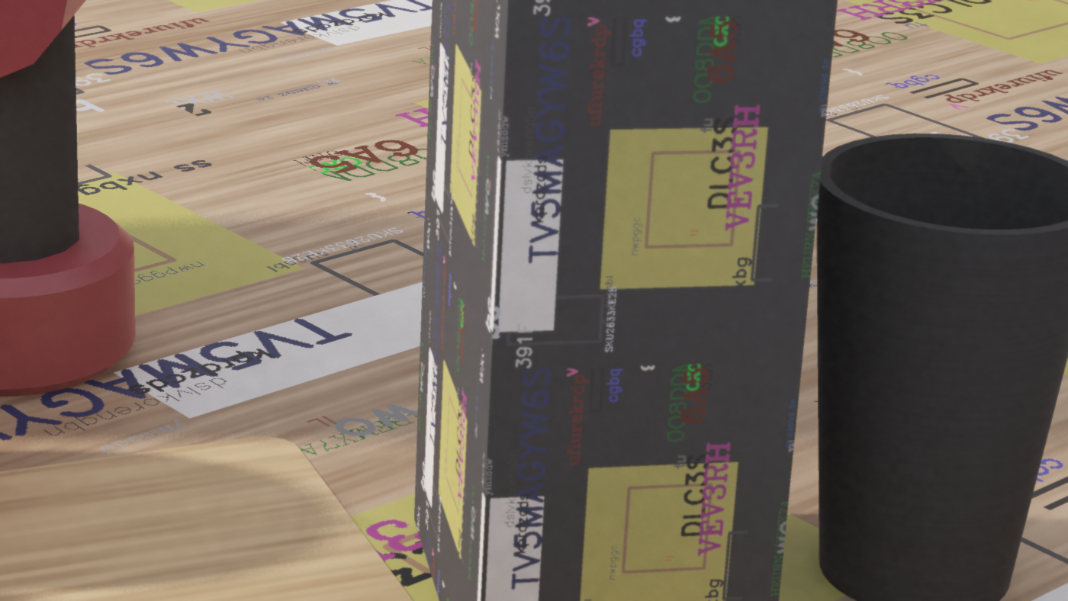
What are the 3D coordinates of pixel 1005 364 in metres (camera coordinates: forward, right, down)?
(0.588, 0.108, 0.015)

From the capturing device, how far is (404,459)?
2.243 feet

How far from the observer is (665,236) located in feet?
1.74

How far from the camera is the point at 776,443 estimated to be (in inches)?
21.79

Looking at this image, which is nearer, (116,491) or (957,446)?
(957,446)

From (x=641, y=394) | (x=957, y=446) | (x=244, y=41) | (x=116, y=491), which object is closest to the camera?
(x=641, y=394)

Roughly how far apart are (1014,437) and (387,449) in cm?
17.5

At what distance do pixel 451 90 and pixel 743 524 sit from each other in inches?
4.54

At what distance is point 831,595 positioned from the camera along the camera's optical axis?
627 mm

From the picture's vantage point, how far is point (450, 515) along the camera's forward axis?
1.943 feet

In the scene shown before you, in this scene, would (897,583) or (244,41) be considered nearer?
(897,583)

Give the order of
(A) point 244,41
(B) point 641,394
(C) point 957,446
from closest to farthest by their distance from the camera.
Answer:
(B) point 641,394 → (C) point 957,446 → (A) point 244,41

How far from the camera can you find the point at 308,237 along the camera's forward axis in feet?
2.71

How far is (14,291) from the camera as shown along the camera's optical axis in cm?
69.3

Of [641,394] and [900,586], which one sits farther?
[900,586]

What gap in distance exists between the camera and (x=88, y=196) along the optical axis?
850mm

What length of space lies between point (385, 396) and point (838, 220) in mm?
177

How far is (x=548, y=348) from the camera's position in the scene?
534 mm

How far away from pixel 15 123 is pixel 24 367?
67 mm

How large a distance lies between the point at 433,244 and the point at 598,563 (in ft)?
0.30

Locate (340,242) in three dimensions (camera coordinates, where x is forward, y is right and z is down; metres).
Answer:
(0.823, -0.062, -0.018)

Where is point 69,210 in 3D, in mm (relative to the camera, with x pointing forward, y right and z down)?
(712, -128, -25)

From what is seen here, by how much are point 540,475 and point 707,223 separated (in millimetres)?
65
